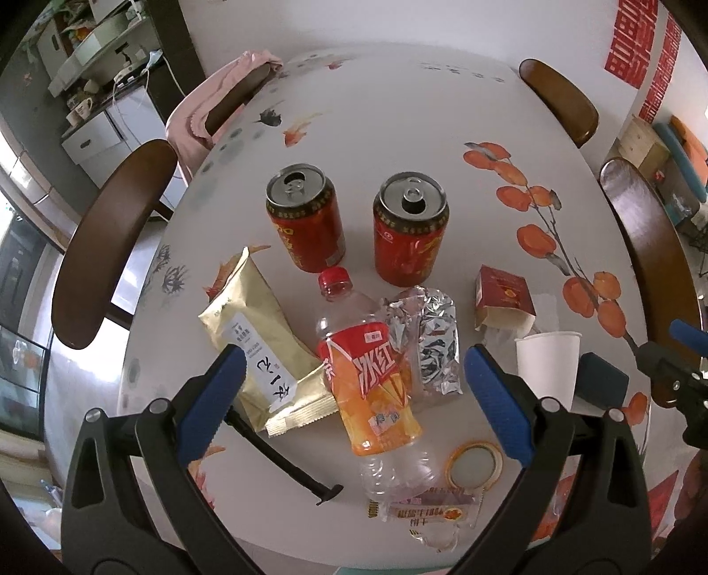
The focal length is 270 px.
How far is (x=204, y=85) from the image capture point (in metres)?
0.511

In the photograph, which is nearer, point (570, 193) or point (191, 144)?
point (570, 193)

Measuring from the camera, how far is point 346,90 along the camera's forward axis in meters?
0.526

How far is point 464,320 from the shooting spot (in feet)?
0.894

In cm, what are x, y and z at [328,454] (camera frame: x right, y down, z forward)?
(-2.6, 16.9, 22.3)

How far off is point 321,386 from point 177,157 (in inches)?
22.46

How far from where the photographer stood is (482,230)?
323 mm

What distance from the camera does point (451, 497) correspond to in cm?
18.7

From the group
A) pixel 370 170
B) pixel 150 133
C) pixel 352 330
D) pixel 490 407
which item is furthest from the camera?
pixel 150 133

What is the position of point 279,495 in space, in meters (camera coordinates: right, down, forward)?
(-0.076, 0.218, 0.203)

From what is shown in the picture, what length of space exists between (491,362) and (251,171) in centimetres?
44.4

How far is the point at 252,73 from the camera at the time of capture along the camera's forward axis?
600 millimetres

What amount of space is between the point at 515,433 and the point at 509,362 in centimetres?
21.9

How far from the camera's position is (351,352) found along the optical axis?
0.673 ft

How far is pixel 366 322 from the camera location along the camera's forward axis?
0.221 m

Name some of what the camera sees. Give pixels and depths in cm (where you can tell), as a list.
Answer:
- black cable tie (283,460)
- clear candy wrapper (425,513)
- plastic bottle (376,389): 19.3 cm
- round magnifier (474,465): 20.3 cm
- table (376,115): 45.9 cm

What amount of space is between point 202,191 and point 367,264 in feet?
1.056

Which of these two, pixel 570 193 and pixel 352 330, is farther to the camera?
pixel 570 193
